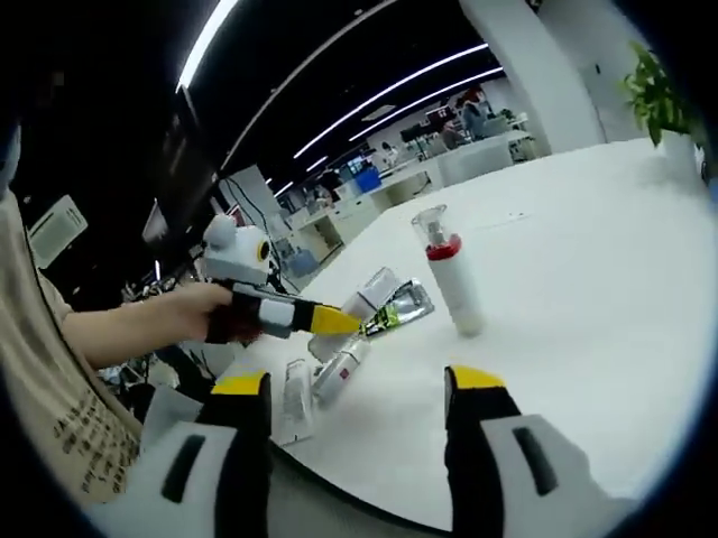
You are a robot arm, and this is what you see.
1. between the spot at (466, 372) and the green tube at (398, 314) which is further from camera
green tube at (398, 314)
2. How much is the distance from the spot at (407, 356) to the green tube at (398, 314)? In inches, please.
4.1
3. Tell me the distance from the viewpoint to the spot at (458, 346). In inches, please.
10.8
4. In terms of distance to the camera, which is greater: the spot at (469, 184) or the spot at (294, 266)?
spot at (294, 266)
